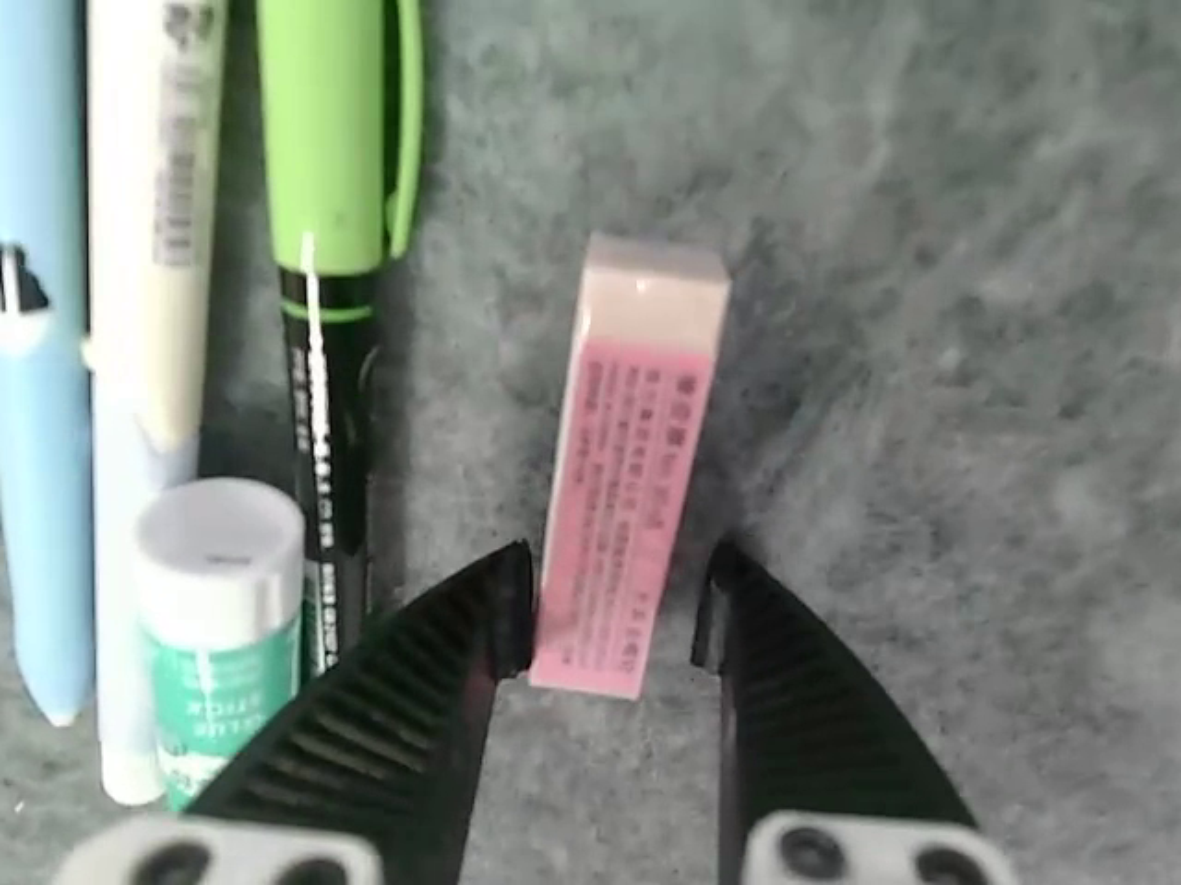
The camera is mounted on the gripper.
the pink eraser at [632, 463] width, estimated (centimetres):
1.6
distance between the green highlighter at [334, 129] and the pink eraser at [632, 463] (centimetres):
4.8
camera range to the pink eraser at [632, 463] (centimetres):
9.7
